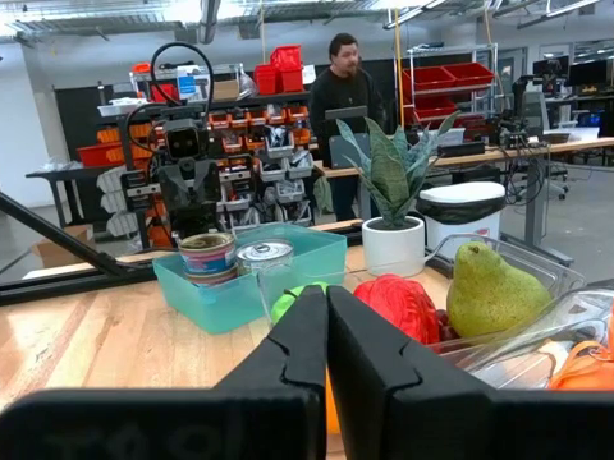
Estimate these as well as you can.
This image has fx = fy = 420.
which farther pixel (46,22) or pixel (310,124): Pixel (46,22)
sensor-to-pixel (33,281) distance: 0.71 m
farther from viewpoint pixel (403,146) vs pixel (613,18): Pixel (613,18)
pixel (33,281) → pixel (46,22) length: 4.95 m
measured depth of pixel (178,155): 0.58 m
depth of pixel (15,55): 4.48 m
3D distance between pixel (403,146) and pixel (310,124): 1.87 m
